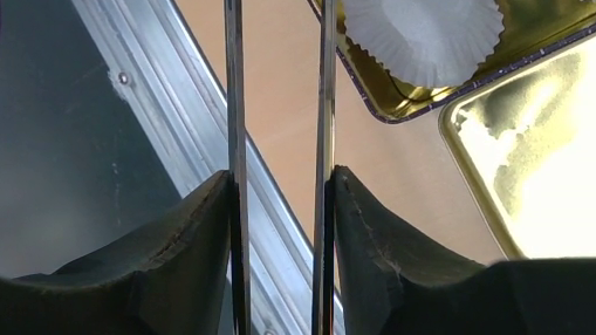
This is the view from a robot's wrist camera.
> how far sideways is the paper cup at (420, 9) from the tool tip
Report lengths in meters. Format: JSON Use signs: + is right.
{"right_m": 0.068}
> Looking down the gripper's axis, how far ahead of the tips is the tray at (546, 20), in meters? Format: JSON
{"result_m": 0.088}
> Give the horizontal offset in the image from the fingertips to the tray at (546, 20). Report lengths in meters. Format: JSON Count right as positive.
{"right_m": 0.119}
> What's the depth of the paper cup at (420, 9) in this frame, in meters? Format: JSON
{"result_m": 0.236}
